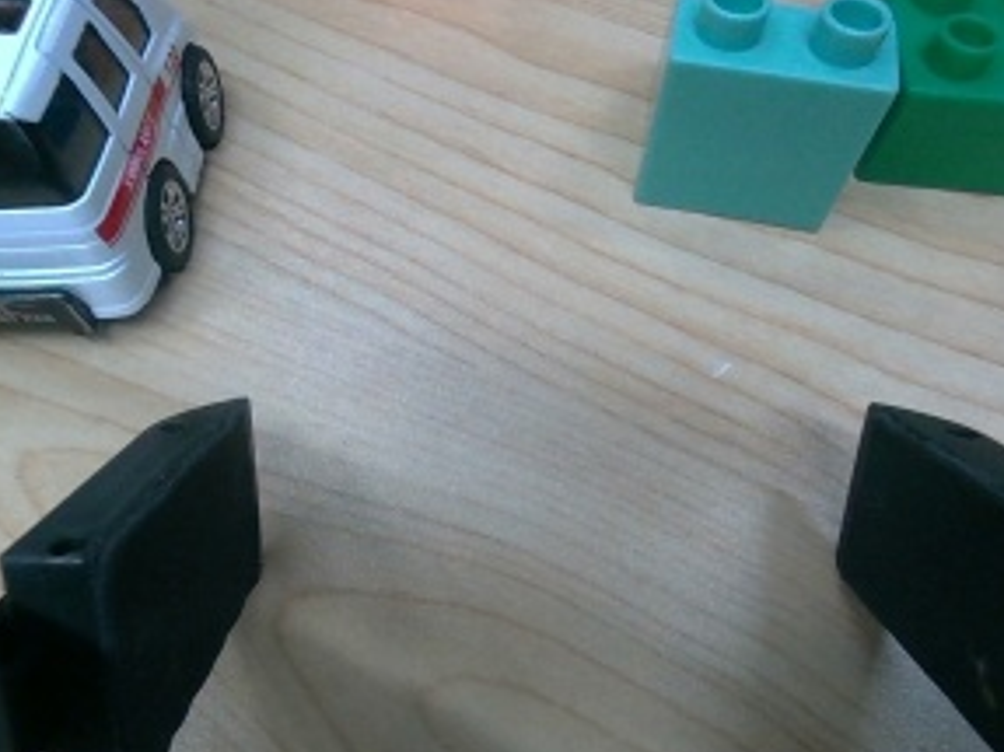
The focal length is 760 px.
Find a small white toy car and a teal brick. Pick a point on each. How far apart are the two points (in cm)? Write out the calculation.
Small white toy car: pixel (8, 113), depth ≈ 9.0 cm
Teal brick: pixel (778, 89), depth ≈ 10.6 cm
Difference across the image ≈ 9.9 cm
Depth difference = 10.6 - 9.0 = 1.6 cm
Distance = √(difference across the image² + depth difference²) = √(9.9² + 1.6²) = 10.0 cm
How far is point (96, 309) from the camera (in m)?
0.112
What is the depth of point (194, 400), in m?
0.114
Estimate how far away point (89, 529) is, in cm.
6.1
